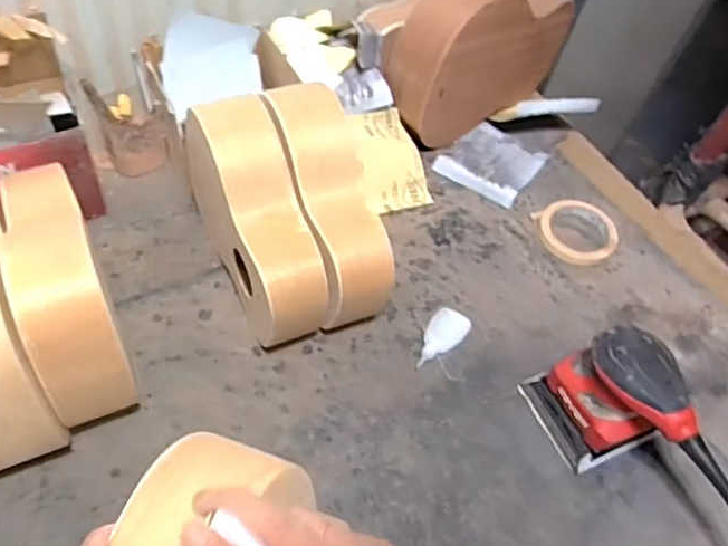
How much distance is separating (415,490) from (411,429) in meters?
0.06

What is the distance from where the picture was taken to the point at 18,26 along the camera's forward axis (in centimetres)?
62.0

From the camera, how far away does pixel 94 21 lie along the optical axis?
70.6 cm

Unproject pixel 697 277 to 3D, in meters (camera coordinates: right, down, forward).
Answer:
(0.442, 0.004, 0.872)

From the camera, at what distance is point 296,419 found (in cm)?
67.0

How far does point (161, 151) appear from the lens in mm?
826

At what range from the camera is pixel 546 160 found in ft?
3.03

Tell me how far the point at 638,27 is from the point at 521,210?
2.641ft

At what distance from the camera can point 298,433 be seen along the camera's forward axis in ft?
2.17

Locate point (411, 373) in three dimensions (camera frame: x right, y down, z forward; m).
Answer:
(0.051, 0.112, 0.714)

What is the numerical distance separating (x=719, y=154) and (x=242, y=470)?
94.8cm

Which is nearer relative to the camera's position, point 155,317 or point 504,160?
point 155,317

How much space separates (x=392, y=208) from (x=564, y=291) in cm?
24.4

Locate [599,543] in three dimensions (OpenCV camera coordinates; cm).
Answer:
(22.9, 26.5, 64.8)

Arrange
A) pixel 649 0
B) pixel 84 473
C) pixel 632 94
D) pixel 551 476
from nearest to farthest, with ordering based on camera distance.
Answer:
pixel 84 473, pixel 551 476, pixel 649 0, pixel 632 94

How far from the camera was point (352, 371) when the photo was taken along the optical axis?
0.71 metres

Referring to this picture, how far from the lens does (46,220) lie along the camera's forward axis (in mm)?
571

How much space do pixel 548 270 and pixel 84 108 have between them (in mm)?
651

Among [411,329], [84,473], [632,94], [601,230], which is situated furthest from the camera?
[632,94]

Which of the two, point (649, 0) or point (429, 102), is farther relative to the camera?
point (649, 0)

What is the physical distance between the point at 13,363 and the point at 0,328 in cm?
3.0

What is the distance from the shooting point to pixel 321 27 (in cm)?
84.7

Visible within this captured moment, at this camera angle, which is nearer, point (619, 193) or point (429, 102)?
point (429, 102)
